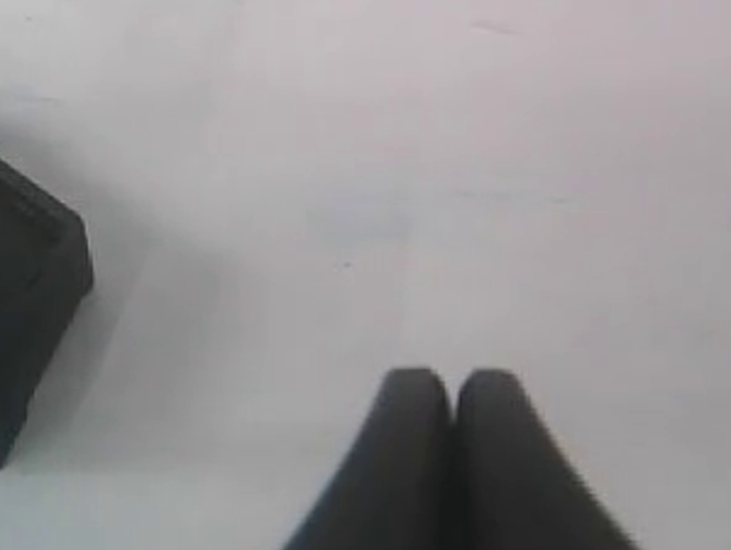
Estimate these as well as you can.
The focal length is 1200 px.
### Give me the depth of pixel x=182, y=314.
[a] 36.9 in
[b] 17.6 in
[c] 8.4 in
b

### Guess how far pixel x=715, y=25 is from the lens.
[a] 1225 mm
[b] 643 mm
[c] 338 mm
b

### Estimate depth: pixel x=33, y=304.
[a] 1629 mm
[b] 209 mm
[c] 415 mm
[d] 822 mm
c

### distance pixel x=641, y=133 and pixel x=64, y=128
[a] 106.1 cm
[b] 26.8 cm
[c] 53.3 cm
b

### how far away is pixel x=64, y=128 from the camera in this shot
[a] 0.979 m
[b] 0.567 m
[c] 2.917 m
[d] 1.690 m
b

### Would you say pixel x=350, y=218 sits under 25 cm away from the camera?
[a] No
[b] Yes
a

